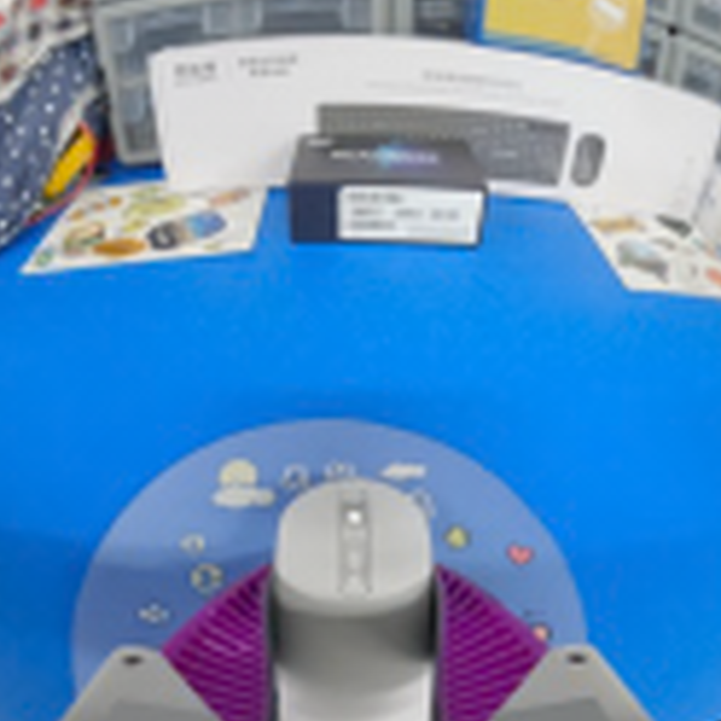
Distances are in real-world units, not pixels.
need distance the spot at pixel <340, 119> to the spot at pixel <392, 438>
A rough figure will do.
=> About 28 centimetres.
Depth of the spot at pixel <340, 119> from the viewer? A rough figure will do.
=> About 39 centimetres.
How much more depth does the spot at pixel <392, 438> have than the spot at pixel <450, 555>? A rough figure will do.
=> About 4 centimetres.
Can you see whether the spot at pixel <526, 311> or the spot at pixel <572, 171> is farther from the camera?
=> The spot at pixel <572, 171>.
